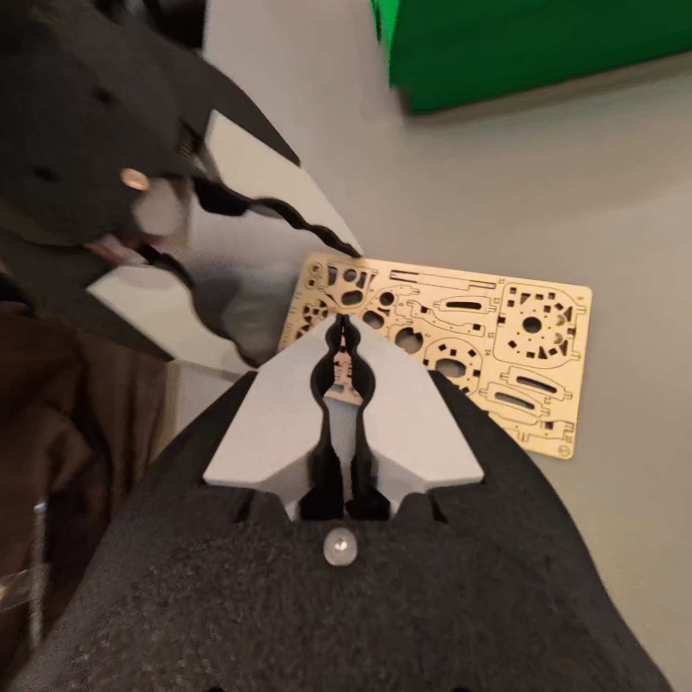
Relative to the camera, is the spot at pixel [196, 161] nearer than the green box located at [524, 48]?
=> yes
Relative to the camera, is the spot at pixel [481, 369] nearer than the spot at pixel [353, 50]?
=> yes
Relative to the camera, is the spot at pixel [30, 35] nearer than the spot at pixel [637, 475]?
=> yes
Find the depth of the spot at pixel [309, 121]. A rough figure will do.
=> Somewhere near 26 centimetres.
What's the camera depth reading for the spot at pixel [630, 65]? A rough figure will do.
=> The camera is 21 centimetres from the spot at pixel [630, 65].
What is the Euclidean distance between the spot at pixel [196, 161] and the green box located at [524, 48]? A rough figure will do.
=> I get 23 centimetres.
